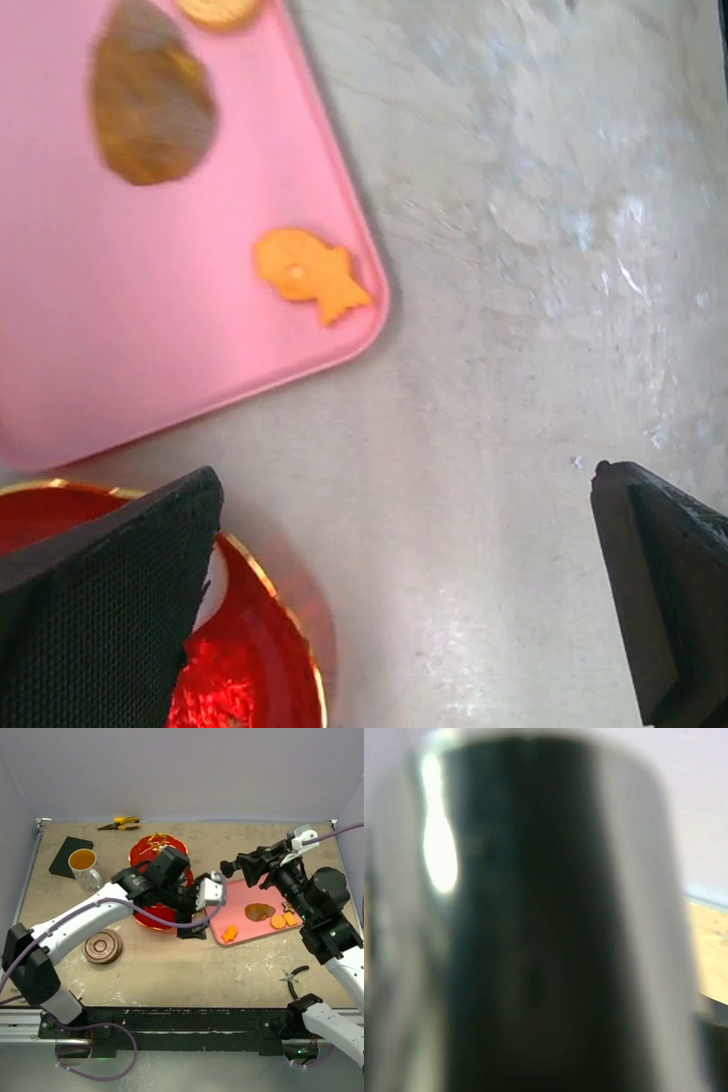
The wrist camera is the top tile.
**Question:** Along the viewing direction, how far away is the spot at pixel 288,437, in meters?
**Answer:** 0.344 meters

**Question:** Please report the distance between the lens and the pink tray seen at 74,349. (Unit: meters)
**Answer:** 0.360 meters

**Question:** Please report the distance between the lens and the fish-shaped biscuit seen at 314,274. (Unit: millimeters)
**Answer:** 337 millimeters

